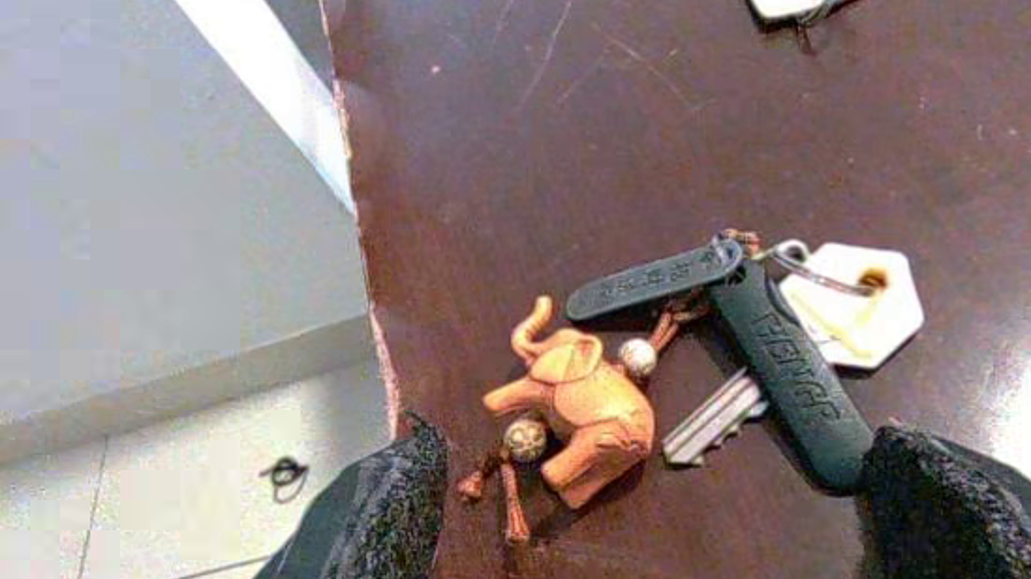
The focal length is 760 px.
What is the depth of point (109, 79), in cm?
60.2
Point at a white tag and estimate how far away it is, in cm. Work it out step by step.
Position in the image: (857, 331)
Edge pixels: (811, 333), (907, 265)
Apparent span = √((907 - 811)² + (333 - 265)²) = 118 px
Actual span ≈ 2.0 cm
Depth = focal length × actual span / apparent span = 760 × 2.0 / 118 = 12.9 cm
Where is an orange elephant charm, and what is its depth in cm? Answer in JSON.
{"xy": [603, 418], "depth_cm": 11.2}
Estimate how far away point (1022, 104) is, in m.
0.14
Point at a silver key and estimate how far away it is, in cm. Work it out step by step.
Position in the image: (737, 403)
Edge pixels: (666, 462), (757, 386)
Apparent span = √((757 - 666)² + (462 - 386)²) = 119 px
Actual span ≈ 2.0 cm
Depth = focal length × actual span / apparent span = 760 × 2.0 / 119 = 12.8 cm
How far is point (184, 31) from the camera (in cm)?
58.1
